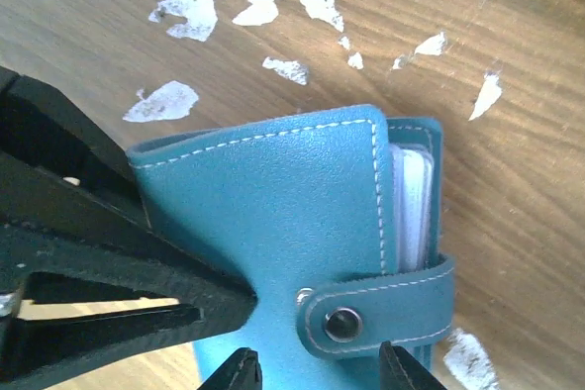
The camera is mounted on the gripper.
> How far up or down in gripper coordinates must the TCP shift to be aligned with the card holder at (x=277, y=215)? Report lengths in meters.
up: 0.032 m
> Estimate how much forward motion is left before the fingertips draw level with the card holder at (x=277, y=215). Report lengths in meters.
about 0.023 m
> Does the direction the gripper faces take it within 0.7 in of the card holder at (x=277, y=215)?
no
